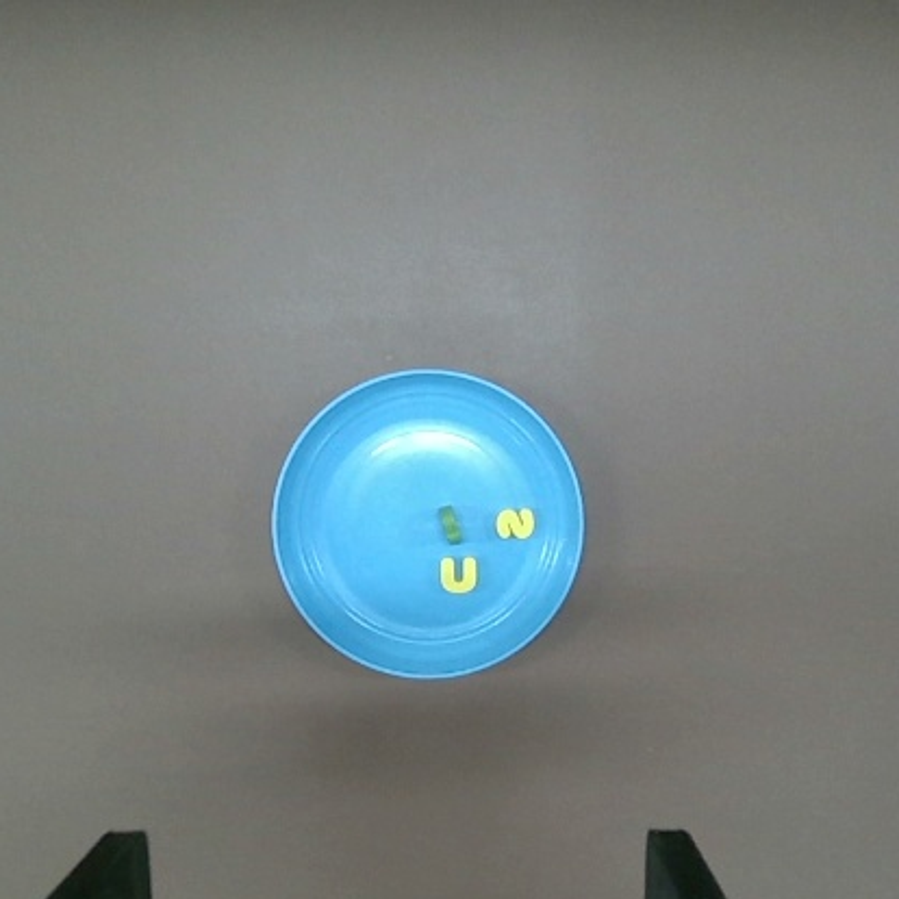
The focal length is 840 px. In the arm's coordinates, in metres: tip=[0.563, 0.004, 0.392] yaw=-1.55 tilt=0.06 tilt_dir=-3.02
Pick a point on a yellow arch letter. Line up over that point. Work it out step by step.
Yellow arch letter: pixel (454, 585)
Going straight down, the gripper lands at: (434, 539)
Gap right in the image ≈ 0.012 m
Gap up in the image ≈ -0.029 m
Image right, in the arm's axes = (cos(yaw), sin(yaw)) = (cos(-1.55), sin(-1.55)) = (0.021, -1.000)
Image up, in the arm's axes = (-sin(yaw), cos(yaw)) = (1.000, 0.021)
Move = gap right × image right + gap up × image up = 0.012 × (0.021, -1.000) + (-0.029) × (1.000, 0.021) = (-0.029, -0.013) m
Target = tip + move = (0.563, 0.004) + (-0.029, -0.013) = (0.534, -0.009) m
Length of the move = √((-0.029)² + (-0.013)²) = 0.032 m
Lined up already (within 0.02 m)? 0.032 ≥ 0.02, so no
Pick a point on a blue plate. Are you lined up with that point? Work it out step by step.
Blue plate: pixel (431, 498)
Going straight down, the gripper lands at: (434, 539)
Gap right in the image ≈ -0.001 m
Gap up in the image ≈ 0.028 m
Image right, in the arm's axes = (cos(yaw), sin(yaw)) = (cos(-1.55), sin(-1.55)) = (0.021, -1.000)
Image up, in the arm's axes = (-sin(yaw), cos(yaw)) = (1.000, 0.021)
Move = gap right × image right + gap up × image up = -0.001 × (0.021, -1.000) + 0.028 × (1.000, 0.021) = (0.028, 0.002) m
Target = tip + move = (0.563, 0.004) + (0.028, 0.002) = (0.591, 0.006) m
Length of the move = √(0.028² + 0.002²) = 0.028 m
Lined up (within 0.02 m)? 0.028 ≥ 0.02, so no
